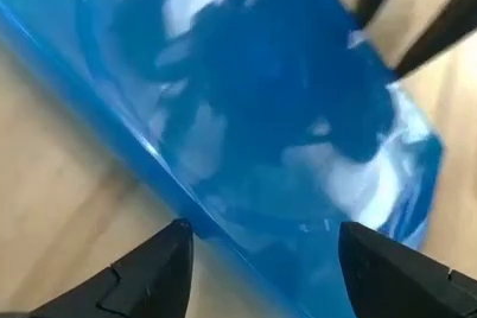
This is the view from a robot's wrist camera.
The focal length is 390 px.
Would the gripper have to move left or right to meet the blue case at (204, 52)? The answer is left.
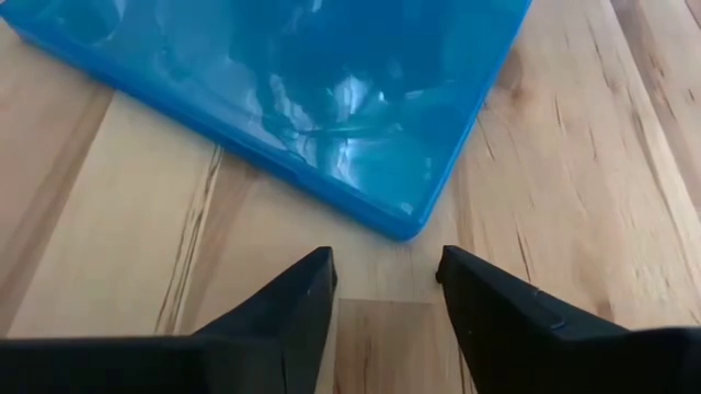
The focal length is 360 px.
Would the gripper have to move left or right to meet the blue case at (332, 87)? The answer is left.
